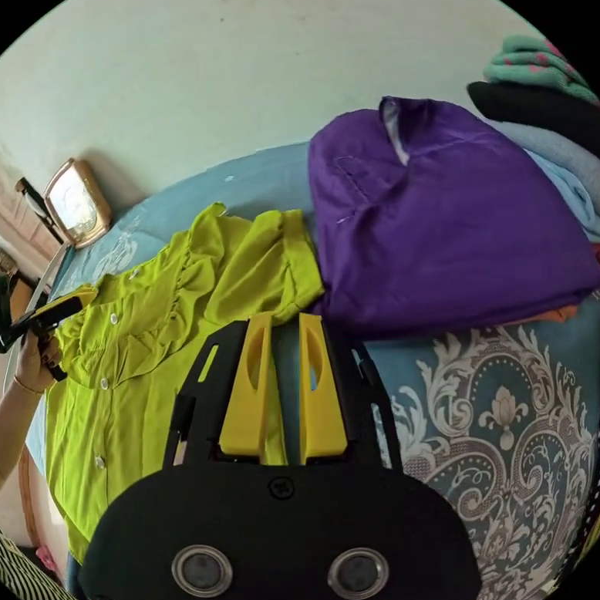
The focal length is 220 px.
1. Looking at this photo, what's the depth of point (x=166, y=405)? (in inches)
The depth is 9.6 inches.
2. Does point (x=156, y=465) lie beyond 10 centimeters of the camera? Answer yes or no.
Yes
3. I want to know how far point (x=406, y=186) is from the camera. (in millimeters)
Close to 220 millimeters.
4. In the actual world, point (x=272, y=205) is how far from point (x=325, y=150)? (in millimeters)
It's about 150 millimeters.
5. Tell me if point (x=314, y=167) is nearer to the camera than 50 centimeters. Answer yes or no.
Yes
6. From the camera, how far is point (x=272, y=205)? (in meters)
Close to 0.421 meters.
